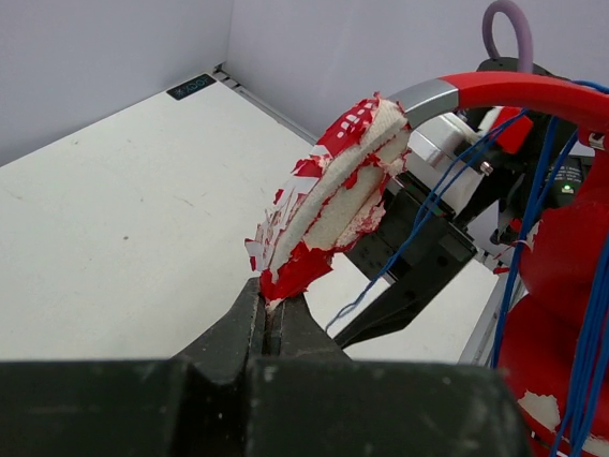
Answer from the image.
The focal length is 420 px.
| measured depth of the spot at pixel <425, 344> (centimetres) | 61.7 |
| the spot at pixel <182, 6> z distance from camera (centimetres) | 72.3 |
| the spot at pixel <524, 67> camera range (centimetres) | 27.2 |
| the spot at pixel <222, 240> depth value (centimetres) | 63.4 |
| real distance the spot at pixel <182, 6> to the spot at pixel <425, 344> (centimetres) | 68.0 |
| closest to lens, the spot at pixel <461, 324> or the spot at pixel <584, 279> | spot at pixel <584, 279> |
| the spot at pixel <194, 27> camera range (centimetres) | 77.8 |
